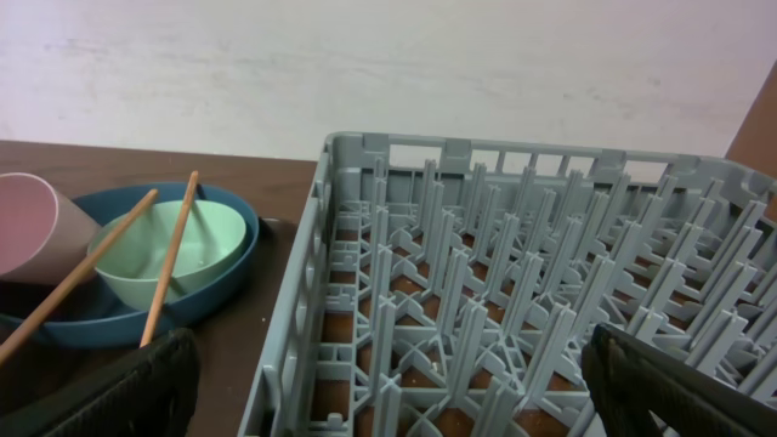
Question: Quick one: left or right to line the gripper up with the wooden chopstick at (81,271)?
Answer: Left.

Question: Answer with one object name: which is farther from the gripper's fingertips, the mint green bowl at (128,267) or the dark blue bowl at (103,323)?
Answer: The mint green bowl.

